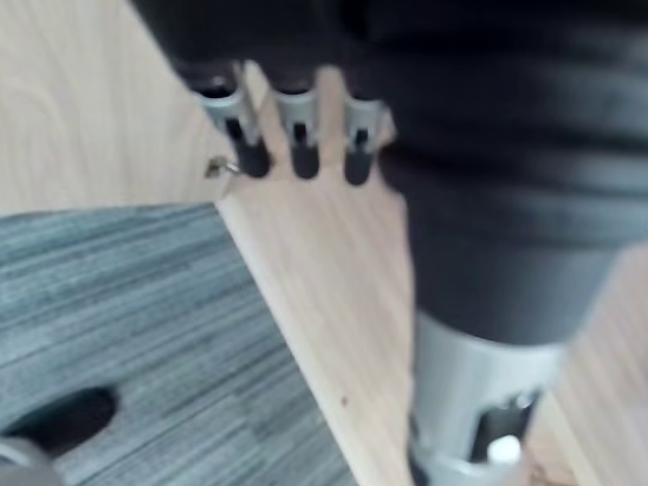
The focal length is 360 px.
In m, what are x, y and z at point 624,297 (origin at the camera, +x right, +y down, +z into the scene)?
(0.319, 0.057, 0.354)

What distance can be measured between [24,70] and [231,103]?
272 millimetres

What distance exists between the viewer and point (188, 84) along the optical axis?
97 mm

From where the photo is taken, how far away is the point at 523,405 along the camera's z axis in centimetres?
6.7

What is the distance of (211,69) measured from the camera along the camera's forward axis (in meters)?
0.08

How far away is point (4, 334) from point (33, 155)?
26.1 centimetres

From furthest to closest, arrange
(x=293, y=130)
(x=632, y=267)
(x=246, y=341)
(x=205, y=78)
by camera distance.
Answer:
(x=246, y=341)
(x=632, y=267)
(x=293, y=130)
(x=205, y=78)

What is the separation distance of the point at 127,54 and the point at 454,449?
1.117 ft

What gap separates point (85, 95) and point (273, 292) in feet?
1.23

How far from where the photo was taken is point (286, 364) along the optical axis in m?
0.63

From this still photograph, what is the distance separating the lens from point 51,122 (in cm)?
34.5

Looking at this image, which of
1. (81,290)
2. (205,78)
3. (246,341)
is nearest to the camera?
(205,78)

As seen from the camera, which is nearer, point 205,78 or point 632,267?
point 205,78

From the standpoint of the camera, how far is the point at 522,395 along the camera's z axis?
63mm

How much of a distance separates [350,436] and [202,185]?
0.46m

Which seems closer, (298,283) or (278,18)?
(278,18)

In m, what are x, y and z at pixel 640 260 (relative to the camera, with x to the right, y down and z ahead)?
(0.370, 0.020, 0.390)

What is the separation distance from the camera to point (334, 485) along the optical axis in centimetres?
59.7

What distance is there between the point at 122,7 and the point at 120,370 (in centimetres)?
46.1

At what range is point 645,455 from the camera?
285mm

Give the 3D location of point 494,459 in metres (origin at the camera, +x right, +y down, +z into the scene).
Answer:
(0.039, 0.049, 0.077)

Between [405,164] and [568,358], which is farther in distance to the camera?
[568,358]

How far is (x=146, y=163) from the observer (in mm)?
457
